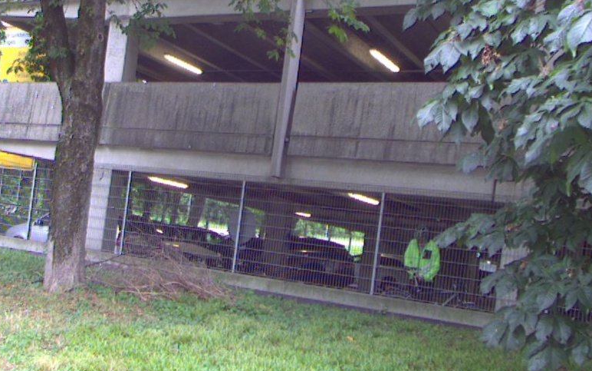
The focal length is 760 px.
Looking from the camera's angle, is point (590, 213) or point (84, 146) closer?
point (590, 213)

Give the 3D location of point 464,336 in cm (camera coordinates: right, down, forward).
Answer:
(212, 186, 980)

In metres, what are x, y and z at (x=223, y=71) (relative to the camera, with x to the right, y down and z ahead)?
(-1.88, -2.78, 19.37)

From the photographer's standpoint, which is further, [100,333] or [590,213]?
[100,333]

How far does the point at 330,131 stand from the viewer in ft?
40.4

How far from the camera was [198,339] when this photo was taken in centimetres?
687

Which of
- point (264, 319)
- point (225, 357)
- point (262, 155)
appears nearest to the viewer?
point (225, 357)

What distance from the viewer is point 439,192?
11569 millimetres

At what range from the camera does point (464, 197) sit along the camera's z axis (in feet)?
37.4

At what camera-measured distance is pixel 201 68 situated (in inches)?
811

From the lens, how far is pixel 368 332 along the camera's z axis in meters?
8.52

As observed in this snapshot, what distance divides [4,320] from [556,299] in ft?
16.5

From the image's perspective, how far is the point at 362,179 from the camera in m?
12.2

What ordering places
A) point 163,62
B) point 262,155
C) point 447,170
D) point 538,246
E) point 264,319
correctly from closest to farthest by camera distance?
point 538,246 → point 264,319 → point 447,170 → point 262,155 → point 163,62

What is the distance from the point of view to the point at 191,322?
25.9 feet

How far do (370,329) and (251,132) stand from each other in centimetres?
498

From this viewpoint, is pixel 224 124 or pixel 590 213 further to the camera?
pixel 224 124

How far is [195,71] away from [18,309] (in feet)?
40.1

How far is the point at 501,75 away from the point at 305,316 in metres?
5.50

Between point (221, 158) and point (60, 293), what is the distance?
5415mm

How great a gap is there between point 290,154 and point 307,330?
197 inches

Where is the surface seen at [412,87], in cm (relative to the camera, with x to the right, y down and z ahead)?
(174, -142, 1189)

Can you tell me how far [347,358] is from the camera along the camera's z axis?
22.4ft
